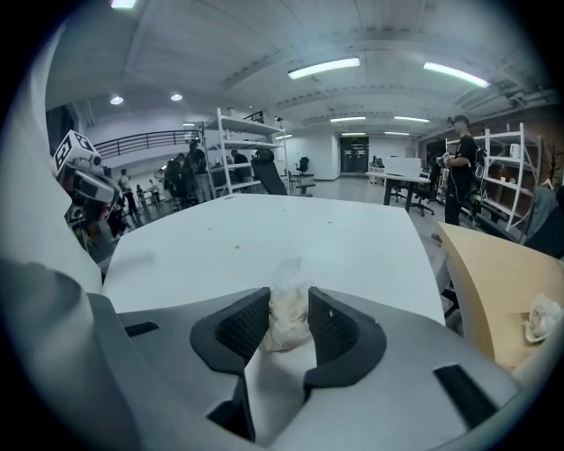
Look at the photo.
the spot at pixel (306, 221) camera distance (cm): 29.2
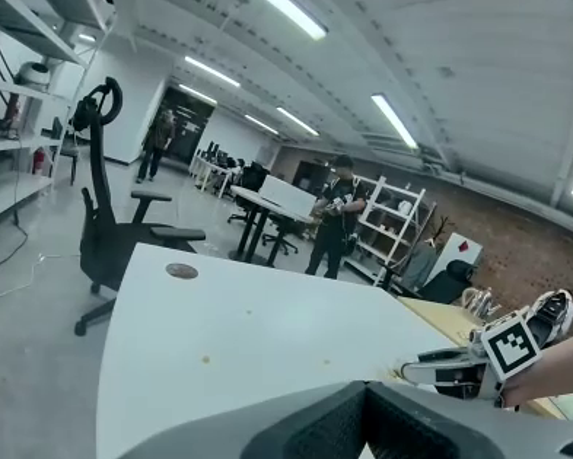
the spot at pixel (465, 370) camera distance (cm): 18.1
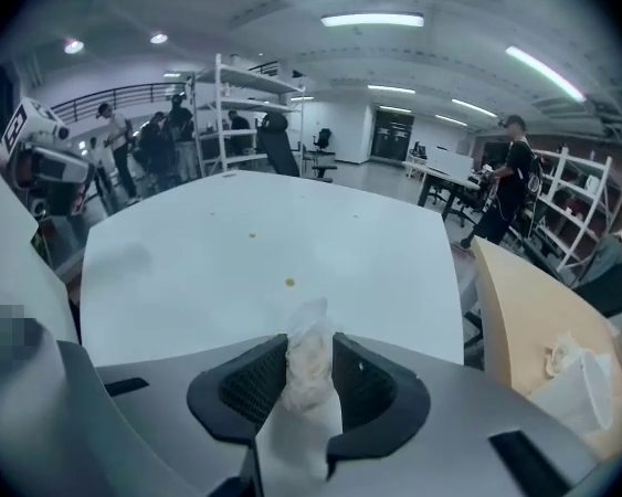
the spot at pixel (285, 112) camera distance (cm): 277.2
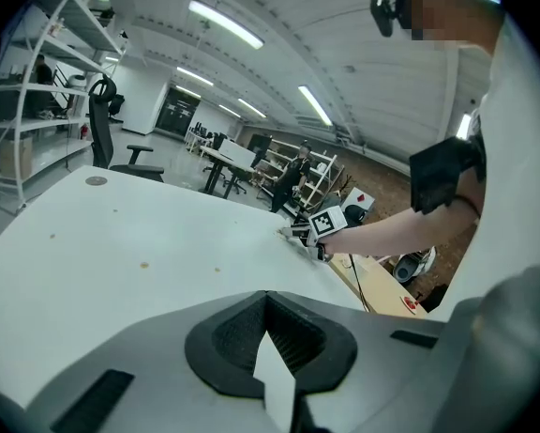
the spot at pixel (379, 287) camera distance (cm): 57.8
